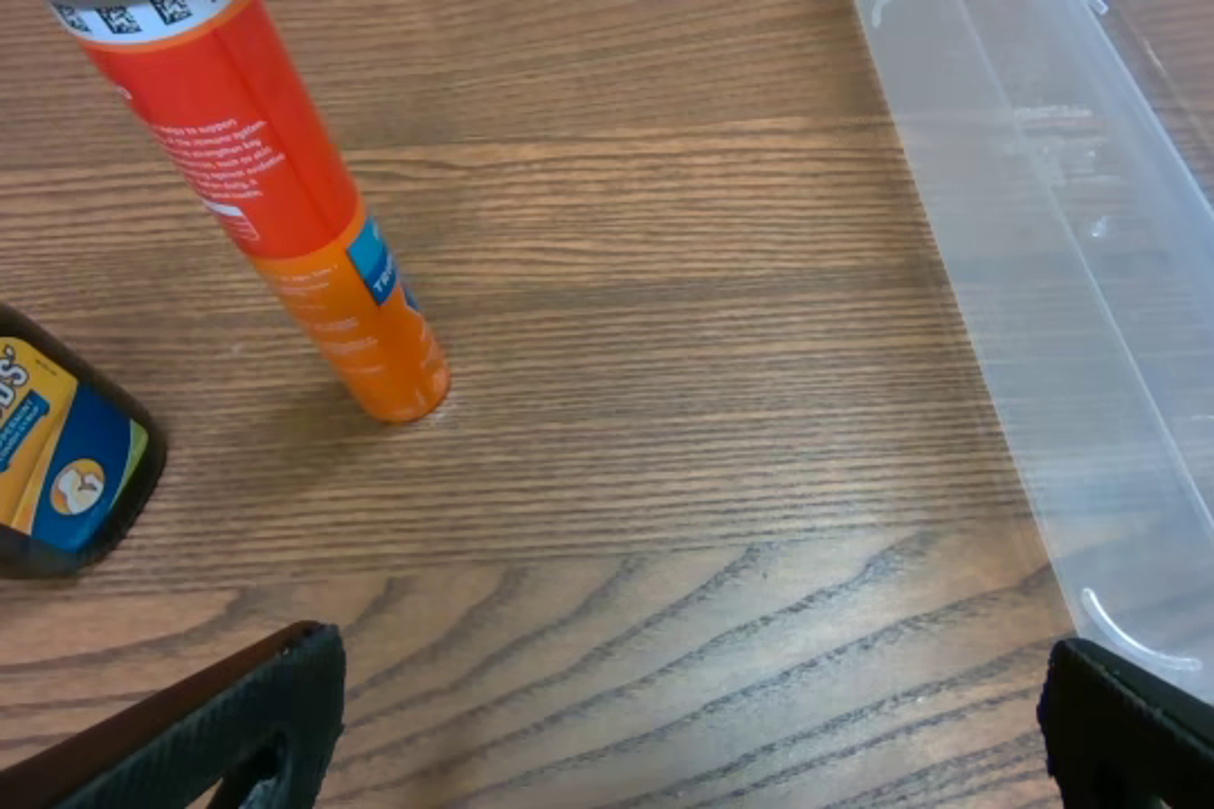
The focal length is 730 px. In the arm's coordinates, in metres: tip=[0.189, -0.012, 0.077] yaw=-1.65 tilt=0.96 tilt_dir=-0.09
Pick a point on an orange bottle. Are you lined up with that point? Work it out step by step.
Orange bottle: at (189, 55)
Going straight down, the gripper lands at: (678, 732)
Offset right in the image ≈ -0.083 m
Offset up in the image ≈ 0.092 m
Image right, in the arm's axes = (cos(yaw), sin(yaw)) = (cos(-1.65), sin(-1.65)) = (-0.079, -0.997)
Image up, in the arm's axes = (-sin(yaw), cos(yaw)) = (0.997, -0.079)
Move = offset right × image right + offset up × image up = -0.083 × (-0.079, -0.997) + 0.092 × (0.997, -0.079) = (0.098, 0.075) m
Target = tip + move = (0.189, -0.012) + (0.098, 0.075) = (0.287, 0.063) m
Length of the move = √(0.098² + 0.075²) = 0.123 m
Lined up (within 0.02 m)? 0.123 ≥ 0.02, so no
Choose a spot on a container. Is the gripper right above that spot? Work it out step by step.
Container: at (1165, 194)
Going straight down, the gripper lands at: (678, 732)
Offset right in the image ≈ 0.173 m
Offset up in the image ≈ 0.177 m
Image right, in the arm's axes = (cos(yaw), sin(yaw)) = (cos(-1.65), sin(-1.65)) = (-0.079, -0.997)
Image up, in the arm's axes = (-sin(yaw), cos(yaw)) = (0.997, -0.079)
Move = offset right × image right + offset up × image up = 0.173 × (-0.079, -0.997) + 0.177 × (0.997, -0.079) = (0.163, -0.186) m
Target = tip + move = (0.189, -0.012) + (0.163, -0.186) = (0.352, -0.198) m
Length of the move = √(0.163² + (-0.186)²) = 0.247 m
Lined up (within 0.02 m)? 0.247 ≥ 0.02, so no
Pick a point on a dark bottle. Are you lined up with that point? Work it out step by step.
Dark bottle: at (66, 439)
Going straight down, the gripper lands at: (678, 732)
Offset right in the image ≈ -0.148 m
Offset up in the image ≈ 0.060 m
Image right, in the arm's axes = (cos(yaw), sin(yaw)) = (cos(-1.65), sin(-1.65)) = (-0.079, -0.997)
Image up, in the arm's axes = (-sin(yaw), cos(yaw)) = (0.997, -0.079)
Move = offset right × image right + offset up × image up = -0.148 × (-0.079, -0.997) + 0.060 × (0.997, -0.079) = (0.072, 0.143) m
Target = tip + move = (0.189, -0.012) + (0.072, 0.143) = (0.261, 0.131) m
Length of the move = √(0.072² + 0.143²) = 0.160 m
Lined up (within 0.02 m)? 0.160 ≥ 0.02, so no
